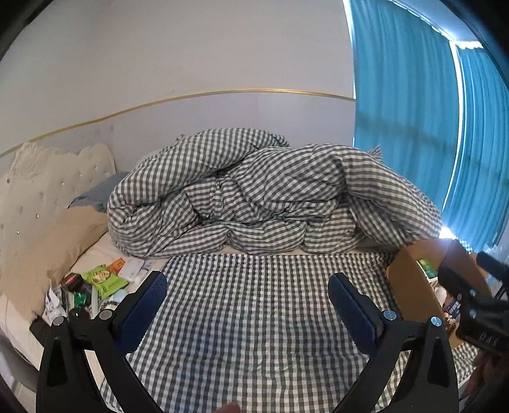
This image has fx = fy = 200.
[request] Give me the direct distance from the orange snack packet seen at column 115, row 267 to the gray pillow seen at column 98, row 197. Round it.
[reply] approx 69 centimetres
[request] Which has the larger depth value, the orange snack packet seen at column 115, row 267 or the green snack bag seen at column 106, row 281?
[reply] My answer is the orange snack packet.
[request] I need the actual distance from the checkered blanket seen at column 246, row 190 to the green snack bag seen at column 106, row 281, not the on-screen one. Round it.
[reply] It comes to 51 centimetres.
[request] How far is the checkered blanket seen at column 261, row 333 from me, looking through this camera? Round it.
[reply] 39 centimetres, roughly.
